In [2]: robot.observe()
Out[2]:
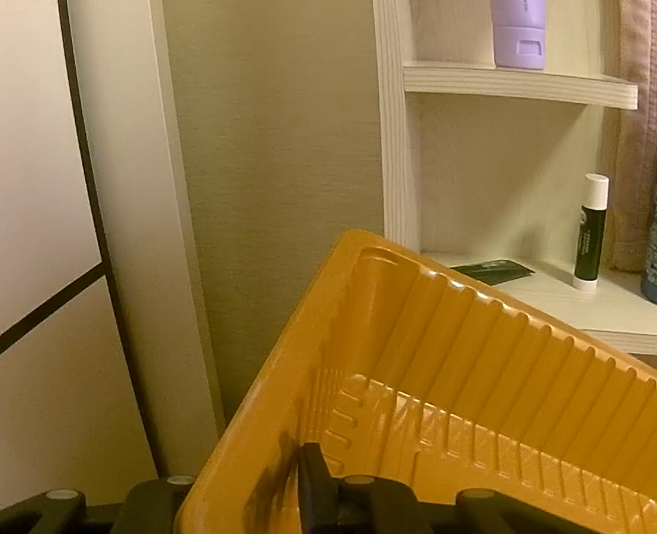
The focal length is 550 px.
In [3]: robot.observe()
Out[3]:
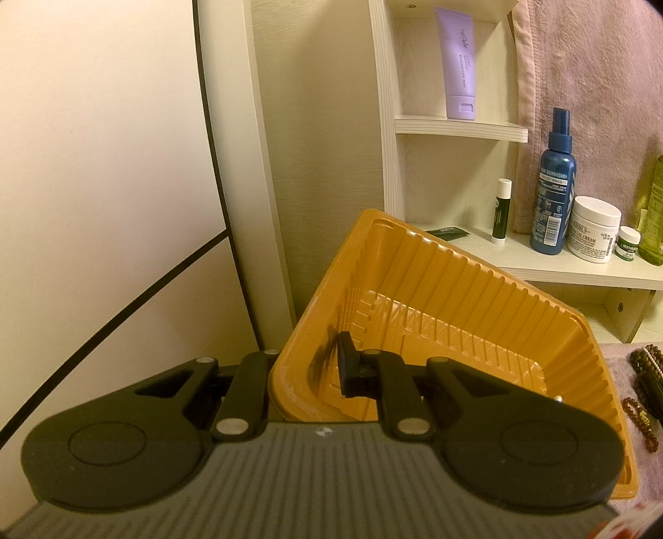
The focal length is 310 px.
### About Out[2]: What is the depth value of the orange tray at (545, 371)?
27.0 centimetres.

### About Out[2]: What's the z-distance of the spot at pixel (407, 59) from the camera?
27.4 centimetres.

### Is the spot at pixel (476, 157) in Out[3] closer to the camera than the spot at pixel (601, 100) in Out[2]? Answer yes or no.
No.

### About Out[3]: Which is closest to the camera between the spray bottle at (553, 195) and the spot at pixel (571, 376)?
The spot at pixel (571, 376).

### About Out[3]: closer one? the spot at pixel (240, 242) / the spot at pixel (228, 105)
The spot at pixel (228, 105).

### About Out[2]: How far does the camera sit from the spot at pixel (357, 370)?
27.8 centimetres.

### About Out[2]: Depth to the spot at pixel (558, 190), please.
35.3 centimetres.

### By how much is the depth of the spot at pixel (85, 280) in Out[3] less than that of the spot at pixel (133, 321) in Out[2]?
21.0 centimetres.

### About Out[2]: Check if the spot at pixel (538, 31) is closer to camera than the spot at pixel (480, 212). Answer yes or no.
Yes.

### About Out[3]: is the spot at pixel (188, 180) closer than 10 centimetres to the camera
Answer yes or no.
No.

